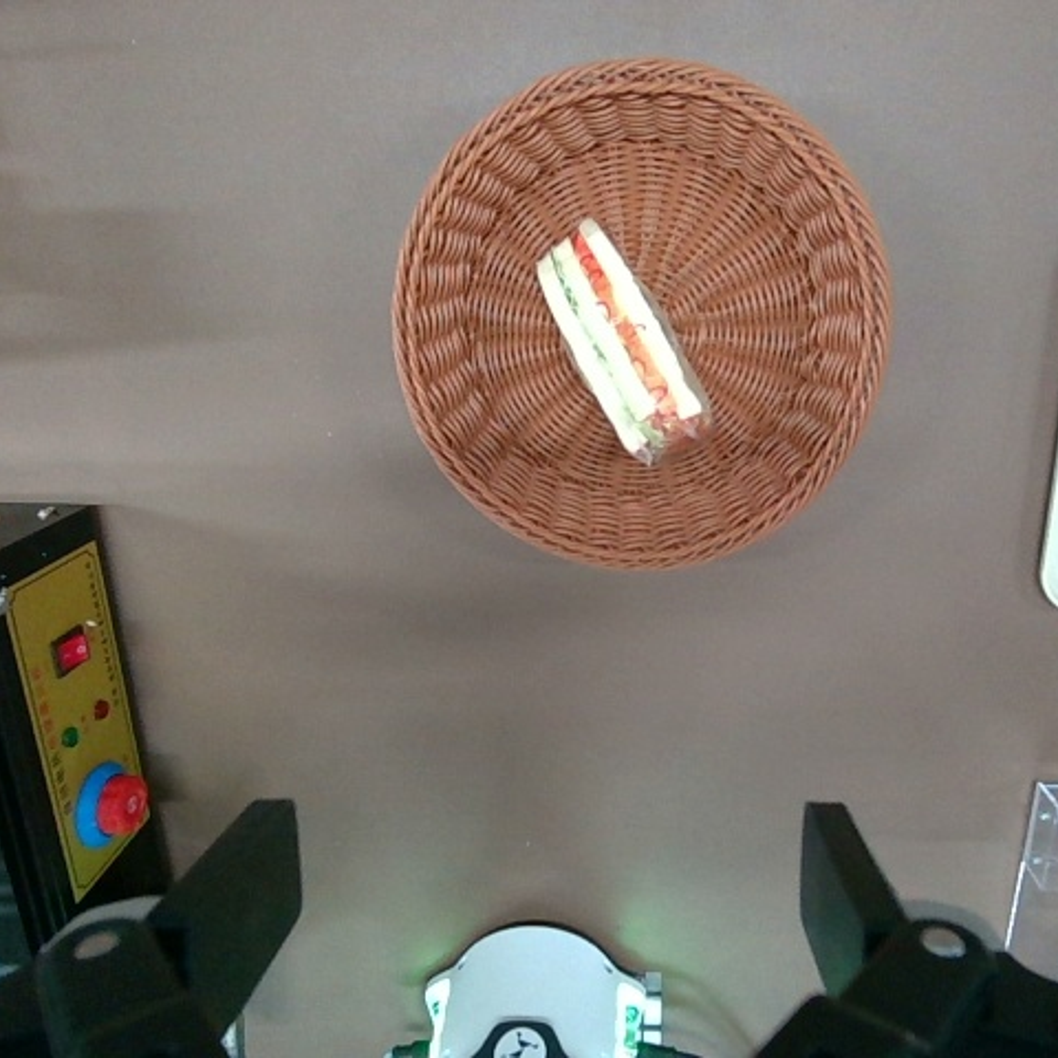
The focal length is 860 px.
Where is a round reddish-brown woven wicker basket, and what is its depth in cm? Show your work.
Location: (730, 208)
Opposite edges: (641, 62), (641, 567)
Size in the image = 567 - 62 = 505 px
Actual size ~ 28.8 cm
Depth = focal length * actual size / size in the image = 860 * 28.8 / 505 = 49.0 cm
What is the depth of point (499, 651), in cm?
63.1
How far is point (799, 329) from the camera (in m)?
0.54
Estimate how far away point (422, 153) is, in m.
0.52
